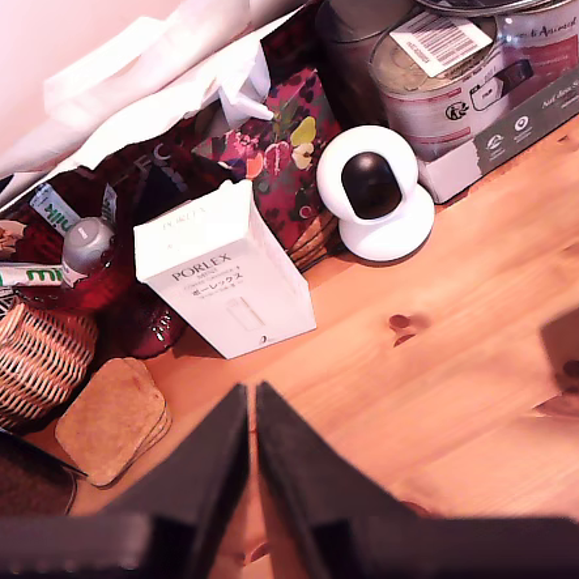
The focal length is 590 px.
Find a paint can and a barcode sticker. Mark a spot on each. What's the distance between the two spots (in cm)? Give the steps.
Paint can: pixel (484, 62), depth ≈ 47.2 cm
Barcode sticker: pixel (441, 41), depth ≈ 48.5 cm
Gap in the image plane ≈ 3.7 cm
Depth gap = 48.5 - 47.2 = 1.3 cm
Total distance = √(gap in the image plane² + depth gap²) = √(3.7² + 1.3²) = 3.9 cm
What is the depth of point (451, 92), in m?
0.471
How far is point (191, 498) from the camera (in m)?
0.083
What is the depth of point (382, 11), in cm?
54.0
